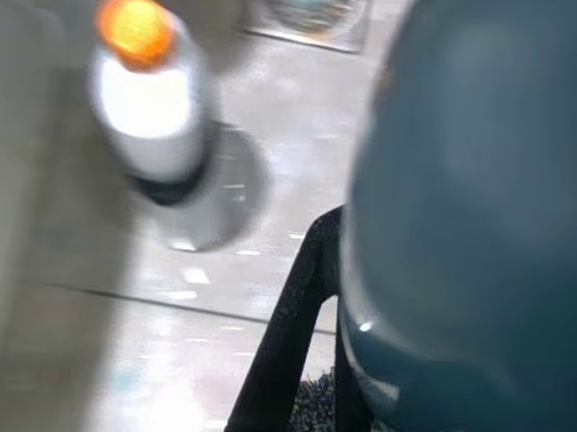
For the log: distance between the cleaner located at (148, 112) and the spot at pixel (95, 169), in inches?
It's about 10 inches.
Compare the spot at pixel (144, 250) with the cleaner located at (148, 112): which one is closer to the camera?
The nearer one is the cleaner located at (148, 112).
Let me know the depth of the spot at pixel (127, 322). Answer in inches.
Looks like 24 inches.
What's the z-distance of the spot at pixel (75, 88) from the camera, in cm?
It's roughly 66 centimetres from the lens.
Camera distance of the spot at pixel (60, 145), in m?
I'd say 0.65 metres.
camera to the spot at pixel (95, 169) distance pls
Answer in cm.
Somewhere near 65 centimetres.
